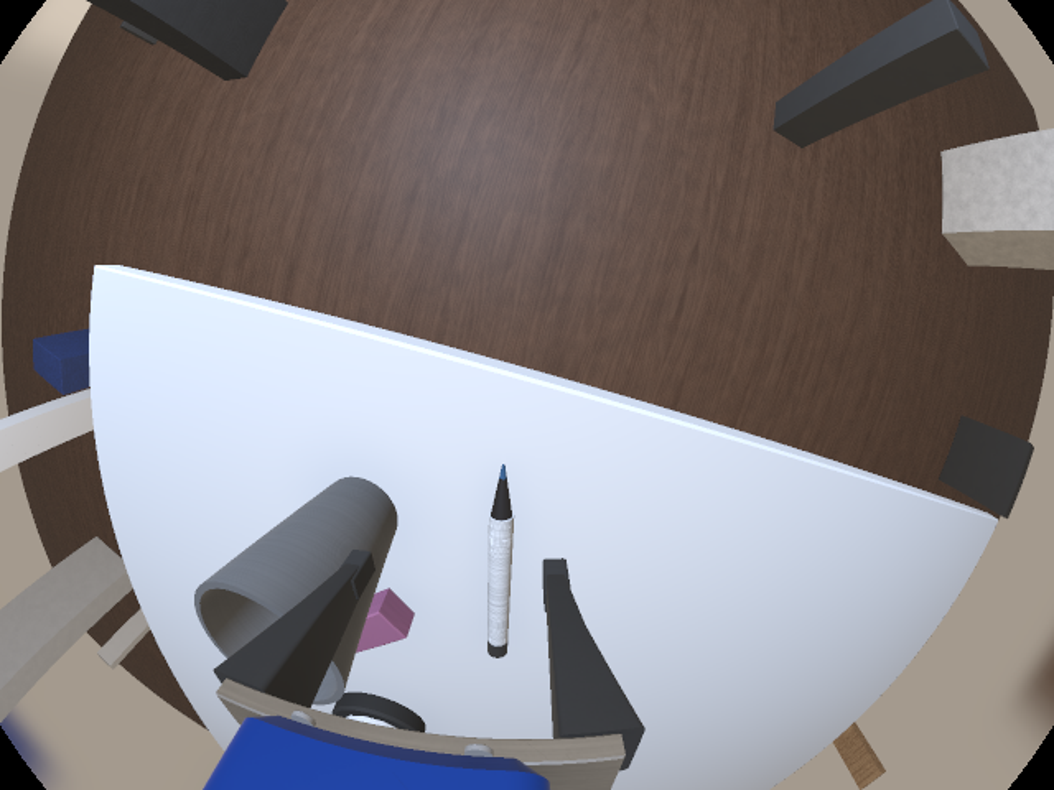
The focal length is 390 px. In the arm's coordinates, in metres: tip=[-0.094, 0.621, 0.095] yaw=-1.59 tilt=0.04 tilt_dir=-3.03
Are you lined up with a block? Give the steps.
Block: pixel (386, 621)
Where the gripper would land: (478, 474)
Offset right in the picture ~ -0.061 m
Offset up in the picture ~ -0.092 m
Picture right, in the arm's axes = (cos(yaw), sin(yaw)) = (cos(-1.59), sin(-1.59)) = (-0.019, -1.000)
Picture up, in the arm's axes = (-sin(yaw), cos(yaw)) = (1.000, -0.019)
Move = offset right * picture right + offset up * picture up = -0.061 * (-0.019, -1.000) + (-0.092) * (1.000, -0.019) = (-0.091, 0.063) m
New position = tip + move = (-0.094, 0.621) + (-0.091, 0.063) = (-0.185, 0.684) m
Length of the move = sqrt((-0.091)**2 + 0.063**2) = 0.111 m
Lined up (within 0.02 m)? 0.111 >= 0.02, so no
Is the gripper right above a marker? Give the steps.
Marker: pixel (499, 568)
Where the gripper would land: (478, 474)
Offset right in the picture ~ 0.009 m
Offset up in the picture ~ -0.053 m
Picture right, in the arm's axes = (cos(yaw), sin(yaw)) = (cos(-1.59), sin(-1.59)) = (-0.019, -1.000)
Picture up, in the arm's axes = (-sin(yaw), cos(yaw)) = (1.000, -0.019)
Move = offset right * picture right + offset up * picture up = 0.009 * (-0.019, -1.000) + (-0.053) * (1.000, -0.019) = (-0.053, -0.008) m
New position = tip + move = (-0.094, 0.621) + (-0.053, -0.008) = (-0.147, 0.613) m
Length of the move = sqrt((-0.053)**2 + (-0.008)**2) = 0.054 m
Lined up (within 0.02 m)? 0.054 >= 0.02, so no
